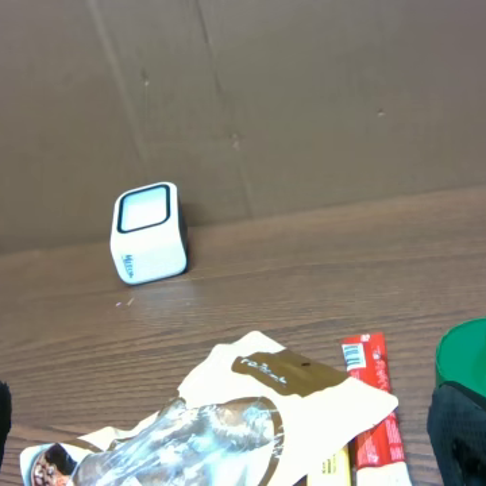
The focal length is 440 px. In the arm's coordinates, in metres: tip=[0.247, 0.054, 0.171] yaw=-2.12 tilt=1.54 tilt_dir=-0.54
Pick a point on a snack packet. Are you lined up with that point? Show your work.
Snack packet: pixel (269, 411)
Going straight down, the gripper lands: below the image
Gap right in the image ≈ -0.009 m
Gap up in the image ≈ 0.137 m
Image right, in the arm's axes = (cos(yaw), sin(yaw)) = (cos(-2.12), sin(-2.12)) = (-0.522, -0.853)
Image up, in the arm's axes = (-sin(yaw), cos(yaw)) = (0.853, -0.522)
Move = gap right * image right + gap up * image up = -0.009 * (-0.522, -0.853) + 0.137 * (0.853, -0.522) = (0.122, -0.064) m
Target = tip + move = (0.247, 0.054) + (0.122, -0.064) = (0.369, -0.010) m
Length of the move = sqrt(0.122^2 + (-0.064)^2) = 0.138 m
Lined up (within 0.02 m)? 0.138 >= 0.02, so no
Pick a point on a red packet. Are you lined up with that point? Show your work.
Red packet: pixel (380, 452)
Going straight down, the gripper lands: below the image
Gap right in the image ≈ 0.051 m
Gap up in the image ≈ 0.106 m
Image right, in the arm's axes = (cos(yaw), sin(yaw)) = (cos(-2.12), sin(-2.12)) = (-0.522, -0.853)
Image up, in the arm's axes = (-sin(yaw), cos(yaw)) = (0.853, -0.522)
Move = gap right * image right + gap up * image up = 0.051 * (-0.522, -0.853) + 0.106 * (0.853, -0.522) = (0.064, -0.099) m
Target = tip + move = (0.247, 0.054) + (0.064, -0.099) = (0.311, -0.045) m
Length of the move = sqrt(0.064^2 + (-0.099)^2) = 0.118 m
Lined up (within 0.02 m)? 0.118 >= 0.02, so no
